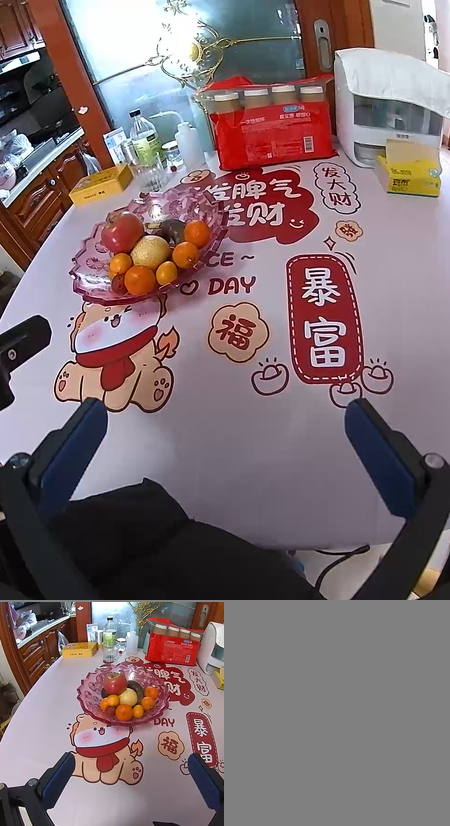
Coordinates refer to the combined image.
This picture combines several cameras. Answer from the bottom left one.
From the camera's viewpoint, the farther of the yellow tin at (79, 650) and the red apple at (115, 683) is the yellow tin.
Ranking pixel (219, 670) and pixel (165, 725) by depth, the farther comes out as pixel (219, 670).
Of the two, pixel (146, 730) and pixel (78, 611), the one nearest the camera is pixel (146, 730).
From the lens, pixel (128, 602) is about 21.6 in away.
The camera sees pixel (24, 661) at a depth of 44.9 in.
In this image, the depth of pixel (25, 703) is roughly 18.4 in.
